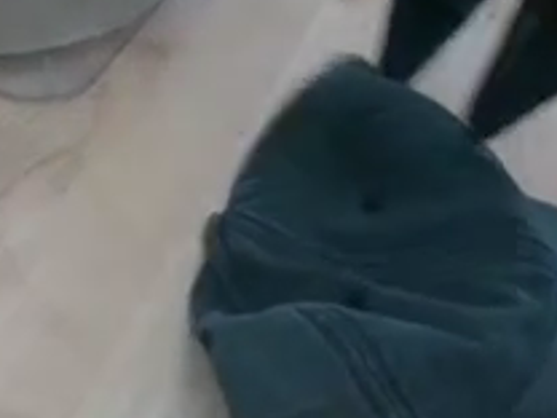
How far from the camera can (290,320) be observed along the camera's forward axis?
11.77 inches

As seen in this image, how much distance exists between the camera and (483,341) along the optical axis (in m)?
0.288

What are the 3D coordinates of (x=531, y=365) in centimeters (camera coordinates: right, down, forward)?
(8.7, 5.3, 28.6)

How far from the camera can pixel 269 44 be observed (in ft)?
1.423

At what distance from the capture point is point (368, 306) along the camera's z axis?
312mm

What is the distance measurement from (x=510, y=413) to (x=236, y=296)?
10.8cm

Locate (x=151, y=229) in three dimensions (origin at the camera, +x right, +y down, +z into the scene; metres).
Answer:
(-0.048, 0.009, 0.355)

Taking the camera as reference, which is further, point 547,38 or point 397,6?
point 397,6

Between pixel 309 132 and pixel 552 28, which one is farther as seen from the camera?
pixel 309 132

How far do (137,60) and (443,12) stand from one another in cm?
13.7

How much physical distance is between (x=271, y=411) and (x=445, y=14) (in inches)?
7.68

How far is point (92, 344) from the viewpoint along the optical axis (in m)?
0.320

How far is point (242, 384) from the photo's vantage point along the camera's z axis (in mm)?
291

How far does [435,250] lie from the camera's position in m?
0.320

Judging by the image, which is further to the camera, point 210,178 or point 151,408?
point 210,178

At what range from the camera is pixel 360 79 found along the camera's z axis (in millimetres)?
362

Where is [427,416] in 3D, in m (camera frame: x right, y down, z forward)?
(0.051, 0.071, 0.289)

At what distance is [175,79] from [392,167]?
118 mm

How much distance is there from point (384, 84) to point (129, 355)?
0.477 ft

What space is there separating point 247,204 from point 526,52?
0.391 feet

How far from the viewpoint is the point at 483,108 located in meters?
0.317
